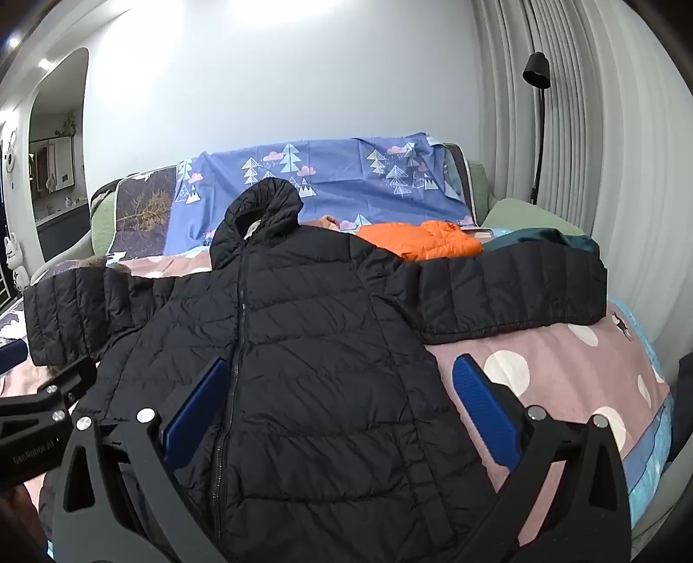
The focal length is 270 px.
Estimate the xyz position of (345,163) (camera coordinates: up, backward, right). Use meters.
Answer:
(0.576, -1.193, 0.013)

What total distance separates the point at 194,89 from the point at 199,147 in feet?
1.338

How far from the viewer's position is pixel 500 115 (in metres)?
1.127

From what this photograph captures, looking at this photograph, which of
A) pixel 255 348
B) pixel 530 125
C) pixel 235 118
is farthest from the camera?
pixel 235 118

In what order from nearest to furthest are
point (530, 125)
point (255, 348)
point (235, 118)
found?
point (255, 348) < point (530, 125) < point (235, 118)

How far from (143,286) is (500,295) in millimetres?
640

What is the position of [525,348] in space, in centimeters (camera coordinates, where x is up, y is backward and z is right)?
(-8.8, -29.3, 24.6)

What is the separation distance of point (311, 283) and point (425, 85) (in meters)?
1.538

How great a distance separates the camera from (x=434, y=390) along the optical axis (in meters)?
0.247

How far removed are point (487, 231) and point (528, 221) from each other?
25.1 centimetres

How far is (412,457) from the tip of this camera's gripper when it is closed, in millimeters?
146

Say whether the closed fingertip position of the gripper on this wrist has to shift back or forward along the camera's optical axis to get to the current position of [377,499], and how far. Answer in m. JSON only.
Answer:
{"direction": "forward", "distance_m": 0.036}

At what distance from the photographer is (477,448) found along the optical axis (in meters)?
0.190

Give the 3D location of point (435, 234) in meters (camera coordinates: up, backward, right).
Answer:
(0.104, -0.535, 0.194)

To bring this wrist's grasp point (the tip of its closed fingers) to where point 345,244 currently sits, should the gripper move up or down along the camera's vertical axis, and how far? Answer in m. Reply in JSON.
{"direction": "up", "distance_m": 0.104}

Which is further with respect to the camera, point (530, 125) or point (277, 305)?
point (530, 125)

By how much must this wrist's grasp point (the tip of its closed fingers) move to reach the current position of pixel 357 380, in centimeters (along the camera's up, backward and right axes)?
(-6.5, -14.1, 1.4)

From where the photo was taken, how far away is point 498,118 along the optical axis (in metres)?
1.149

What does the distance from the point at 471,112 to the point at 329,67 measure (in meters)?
0.921

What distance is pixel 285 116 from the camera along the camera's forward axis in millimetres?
1227

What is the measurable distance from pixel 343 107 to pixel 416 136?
17.04 inches

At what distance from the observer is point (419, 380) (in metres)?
0.258

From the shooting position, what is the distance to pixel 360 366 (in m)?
0.285

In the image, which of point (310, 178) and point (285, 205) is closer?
point (285, 205)

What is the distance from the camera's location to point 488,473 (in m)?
0.164

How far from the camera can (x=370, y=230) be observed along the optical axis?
27.27 inches

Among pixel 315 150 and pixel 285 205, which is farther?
pixel 315 150
